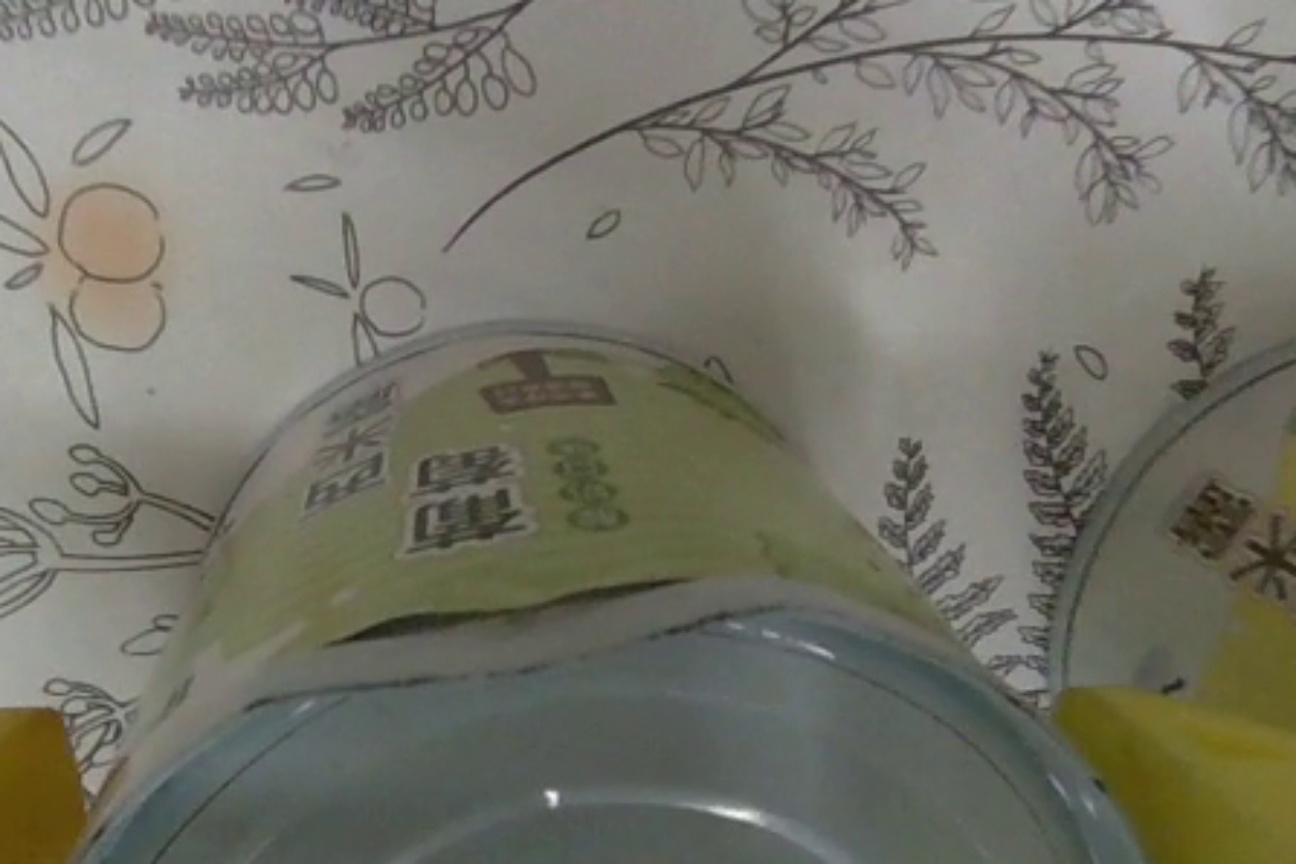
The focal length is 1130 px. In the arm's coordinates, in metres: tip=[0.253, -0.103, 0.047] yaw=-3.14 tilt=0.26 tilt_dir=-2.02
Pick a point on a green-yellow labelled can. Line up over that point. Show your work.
Green-yellow labelled can: pixel (558, 517)
Spot straight below the gripper: (559, 754)
Error right in the picture ≈ -0.002 m
Error up in the picture ≈ 0.028 m
Picture right, in the arm's axes = (cos(yaw), sin(yaw)) = (cos(-3.14), sin(-3.14)) = (-1.000, -0.002)
Picture up, in the arm's axes = (-sin(yaw), cos(yaw)) = (0.002, -1.000)
Move = error right * picture right + error up * picture up = -0.002 * (-1.000, -0.002) + 0.028 * (0.002, -1.000) = (0.002, -0.028) m
New position = tip + move = (0.253, -0.103) + (0.002, -0.028) = (0.255, -0.131) m
Length of the move = sqrt(0.002^2 + (-0.028)^2) = 0.028 m
Lined up already (within 0.02 m)? 0.028 >= 0.02, so no
